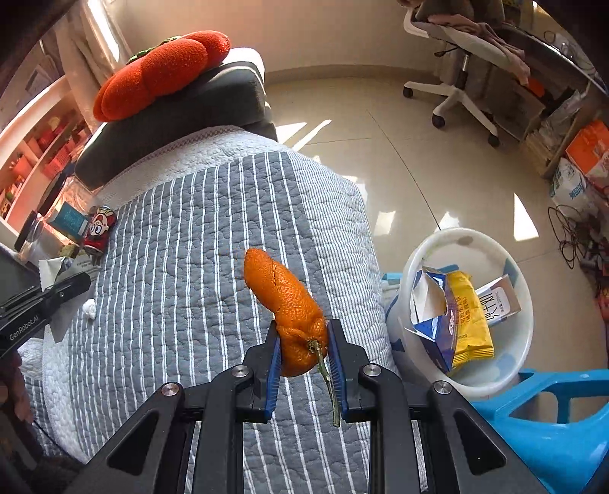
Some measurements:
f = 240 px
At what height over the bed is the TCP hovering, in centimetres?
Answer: 10.7 cm
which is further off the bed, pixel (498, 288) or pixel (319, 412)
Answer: pixel (498, 288)
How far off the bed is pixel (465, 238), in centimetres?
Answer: 2.3 cm
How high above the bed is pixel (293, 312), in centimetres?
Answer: 13.6 cm
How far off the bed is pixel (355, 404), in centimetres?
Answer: 16.2 cm
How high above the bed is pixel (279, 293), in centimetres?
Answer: 13.4 cm
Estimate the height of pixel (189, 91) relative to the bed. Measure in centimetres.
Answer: 10.6 cm
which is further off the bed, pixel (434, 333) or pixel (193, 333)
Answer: pixel (434, 333)
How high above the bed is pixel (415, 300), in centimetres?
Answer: 3.9 cm
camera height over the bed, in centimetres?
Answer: 24.0 cm
